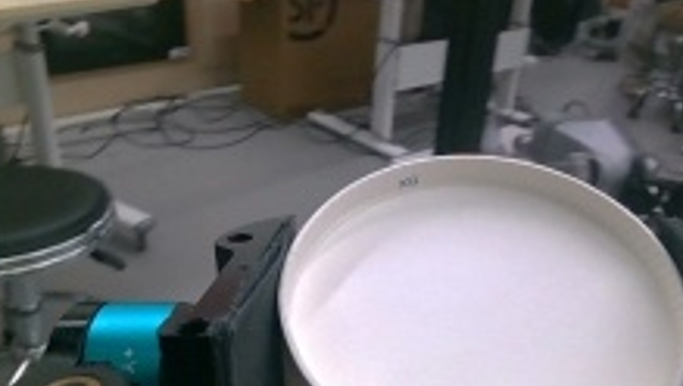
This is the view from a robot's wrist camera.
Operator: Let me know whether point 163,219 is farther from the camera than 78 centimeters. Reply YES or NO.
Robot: YES.
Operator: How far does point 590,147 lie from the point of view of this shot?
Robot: 197.0 centimeters.
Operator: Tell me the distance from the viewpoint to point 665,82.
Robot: 323.9 centimeters.
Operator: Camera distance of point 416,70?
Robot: 235.2 centimeters.
